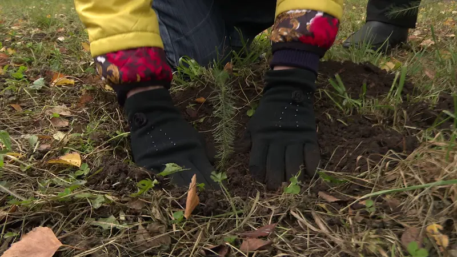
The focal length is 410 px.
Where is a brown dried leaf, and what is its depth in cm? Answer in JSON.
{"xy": [191, 198], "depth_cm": 57.5}
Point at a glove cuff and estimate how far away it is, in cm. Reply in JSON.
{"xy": [134, 69], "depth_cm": 69.5}
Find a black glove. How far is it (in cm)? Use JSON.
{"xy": [284, 128], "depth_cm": 70.9}
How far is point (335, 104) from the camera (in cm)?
79.0
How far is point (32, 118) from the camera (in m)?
0.837
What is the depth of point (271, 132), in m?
0.710
